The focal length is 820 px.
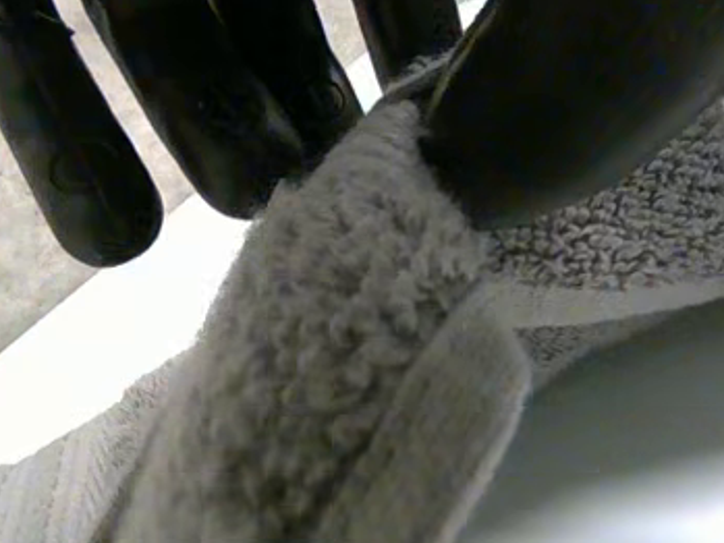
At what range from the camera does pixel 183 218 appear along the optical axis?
25.02 inches

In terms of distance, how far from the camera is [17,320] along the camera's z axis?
55.9cm

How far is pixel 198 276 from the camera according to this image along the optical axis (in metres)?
0.511

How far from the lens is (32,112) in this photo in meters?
0.119

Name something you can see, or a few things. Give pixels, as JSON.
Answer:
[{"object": "towel", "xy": [335, 367]}]

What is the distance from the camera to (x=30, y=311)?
1.859ft

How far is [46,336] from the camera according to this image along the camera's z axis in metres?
0.531

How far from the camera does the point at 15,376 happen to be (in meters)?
0.492

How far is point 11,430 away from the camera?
1.393 feet
